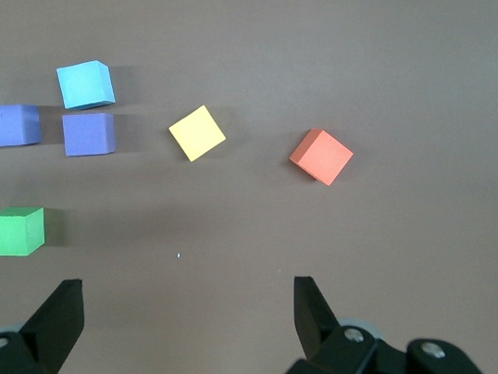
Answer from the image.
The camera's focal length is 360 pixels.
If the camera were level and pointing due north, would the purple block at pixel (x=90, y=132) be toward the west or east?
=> West
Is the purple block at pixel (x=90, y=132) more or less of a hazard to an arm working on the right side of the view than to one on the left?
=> Less
